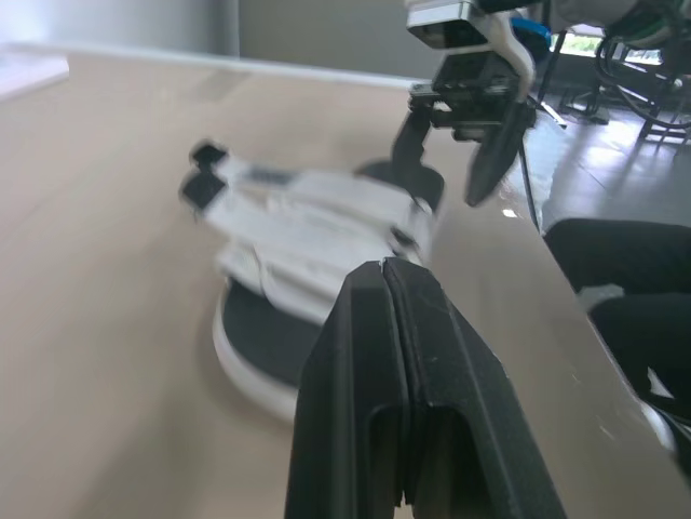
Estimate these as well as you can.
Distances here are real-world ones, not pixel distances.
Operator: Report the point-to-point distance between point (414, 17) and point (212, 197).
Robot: 17 cm
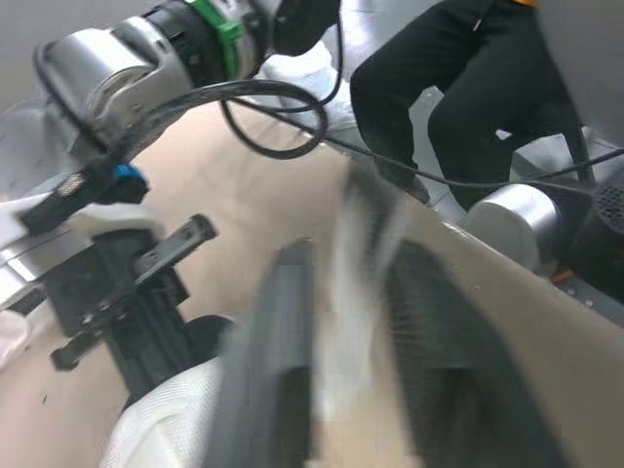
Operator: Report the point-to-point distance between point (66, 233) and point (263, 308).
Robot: 14 cm
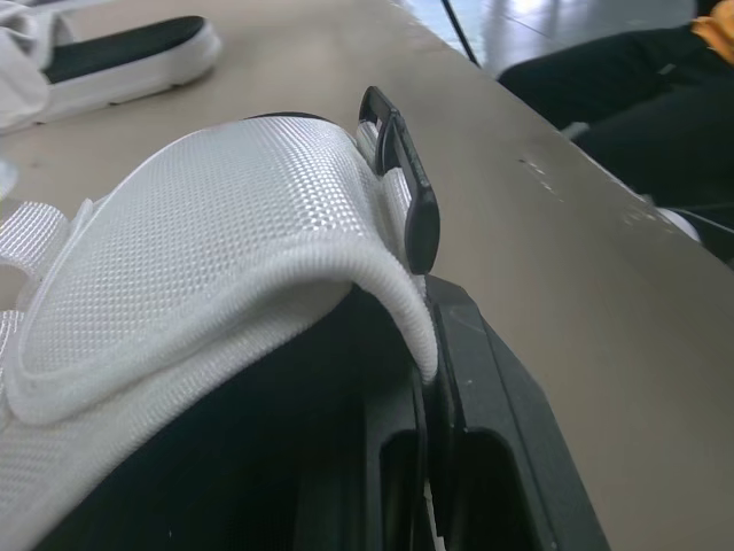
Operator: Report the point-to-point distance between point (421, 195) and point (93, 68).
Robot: 34 cm
